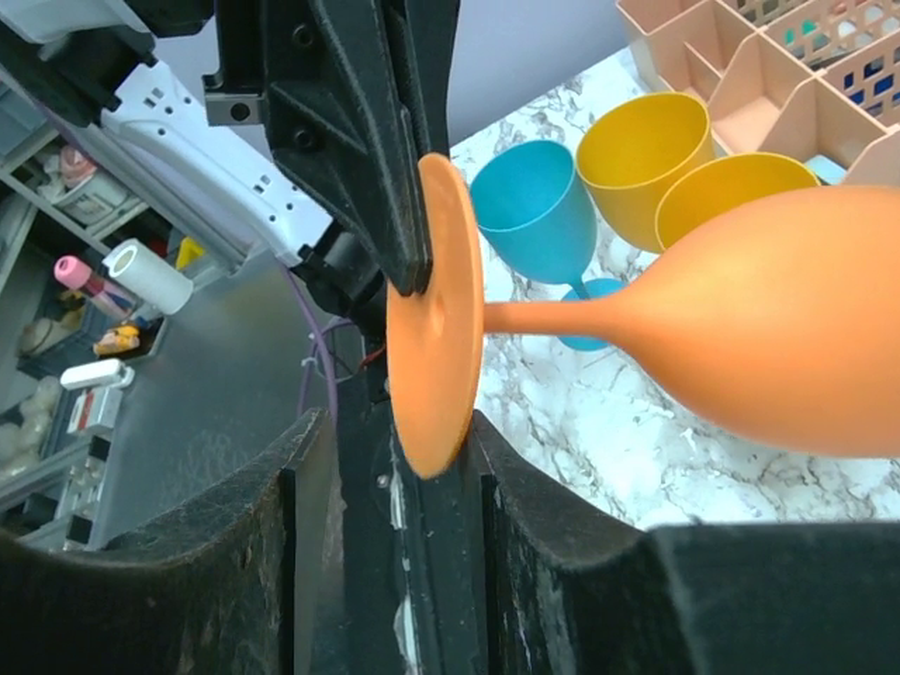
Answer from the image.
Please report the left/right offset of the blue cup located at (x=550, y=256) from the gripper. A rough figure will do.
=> 10 centimetres right
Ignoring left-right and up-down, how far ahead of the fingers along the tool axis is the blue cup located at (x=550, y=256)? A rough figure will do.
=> approx. 24 centimetres
